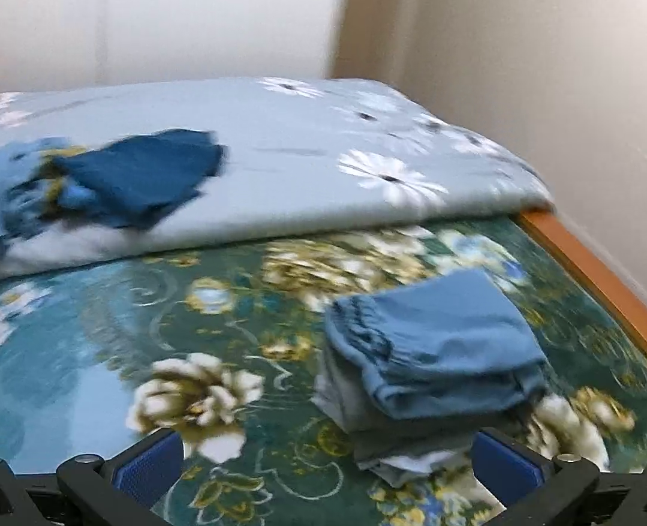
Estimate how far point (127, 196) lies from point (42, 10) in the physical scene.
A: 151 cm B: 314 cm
A: 151 cm
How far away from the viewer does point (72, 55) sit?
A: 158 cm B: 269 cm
A: 158 cm
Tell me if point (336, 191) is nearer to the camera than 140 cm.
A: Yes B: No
A: Yes
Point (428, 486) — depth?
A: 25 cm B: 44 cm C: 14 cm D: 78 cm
B: 44 cm
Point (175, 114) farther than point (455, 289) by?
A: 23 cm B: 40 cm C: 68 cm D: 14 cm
C: 68 cm
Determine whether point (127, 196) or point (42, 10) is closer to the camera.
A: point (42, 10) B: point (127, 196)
B: point (127, 196)
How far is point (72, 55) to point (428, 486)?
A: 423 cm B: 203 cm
B: 203 cm
